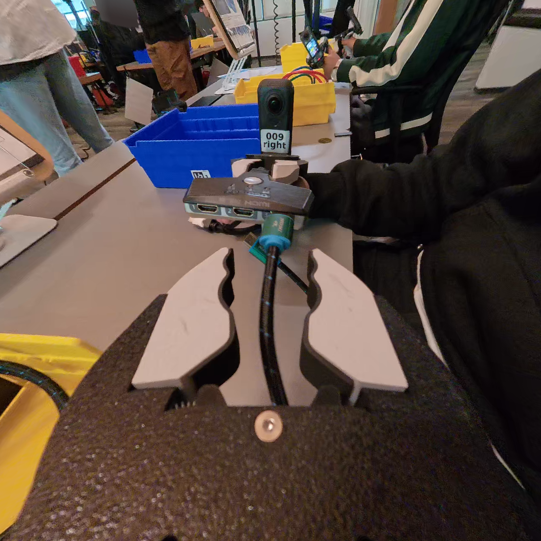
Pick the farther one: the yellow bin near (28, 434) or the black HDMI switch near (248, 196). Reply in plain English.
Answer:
That's the yellow bin.
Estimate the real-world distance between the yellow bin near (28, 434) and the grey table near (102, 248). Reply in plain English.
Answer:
Close to 27.0 cm.
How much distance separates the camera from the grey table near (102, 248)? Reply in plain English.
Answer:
The grey table near (102, 248) sits about 39.3 cm away.
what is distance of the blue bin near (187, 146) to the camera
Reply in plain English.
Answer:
The depth is 41.1 cm.
